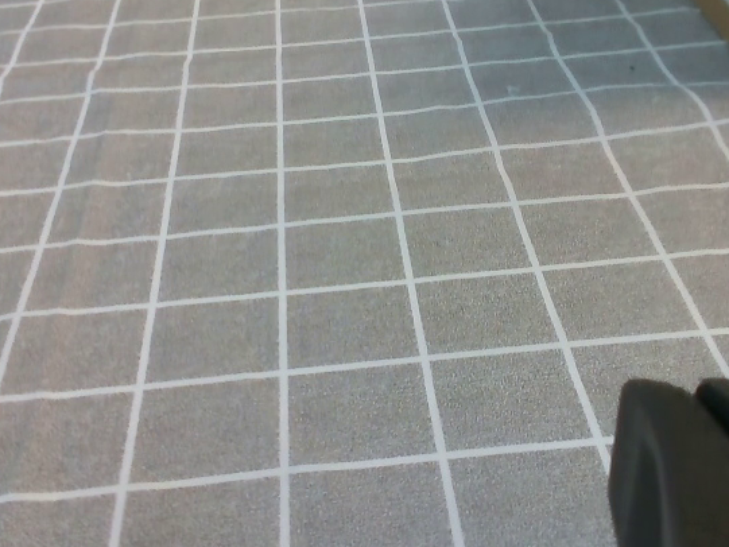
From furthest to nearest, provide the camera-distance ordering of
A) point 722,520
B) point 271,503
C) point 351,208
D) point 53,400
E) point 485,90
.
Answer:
point 485,90, point 351,208, point 53,400, point 271,503, point 722,520

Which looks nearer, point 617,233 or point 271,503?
point 271,503

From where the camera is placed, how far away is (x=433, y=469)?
9.80 inches

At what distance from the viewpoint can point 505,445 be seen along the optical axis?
254mm

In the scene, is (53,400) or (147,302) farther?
(147,302)

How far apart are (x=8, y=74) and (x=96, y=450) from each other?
0.262m

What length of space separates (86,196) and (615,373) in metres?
0.231

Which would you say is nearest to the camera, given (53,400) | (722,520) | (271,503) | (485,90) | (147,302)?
(722,520)

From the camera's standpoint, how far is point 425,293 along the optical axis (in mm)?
304

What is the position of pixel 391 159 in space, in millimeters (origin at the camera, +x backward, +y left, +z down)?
(-366, -12, -51)

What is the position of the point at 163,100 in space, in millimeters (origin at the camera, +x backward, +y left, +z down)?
(-413, 101, -87)

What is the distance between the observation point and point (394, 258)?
319 millimetres

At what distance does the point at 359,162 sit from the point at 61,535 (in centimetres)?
19.8

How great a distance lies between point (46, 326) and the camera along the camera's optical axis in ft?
0.991

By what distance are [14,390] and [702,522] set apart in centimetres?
25.7

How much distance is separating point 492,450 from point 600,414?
0.037 metres

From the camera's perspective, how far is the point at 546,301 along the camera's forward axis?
29.8 centimetres

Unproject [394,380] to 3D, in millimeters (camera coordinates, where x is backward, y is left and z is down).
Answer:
(-275, -10, 36)

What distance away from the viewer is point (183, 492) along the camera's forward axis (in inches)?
9.78

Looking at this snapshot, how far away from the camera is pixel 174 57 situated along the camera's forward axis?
0.444 metres

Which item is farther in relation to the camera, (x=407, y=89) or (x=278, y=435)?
(x=407, y=89)

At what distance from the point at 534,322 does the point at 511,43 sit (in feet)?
0.667

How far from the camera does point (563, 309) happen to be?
11.59 inches
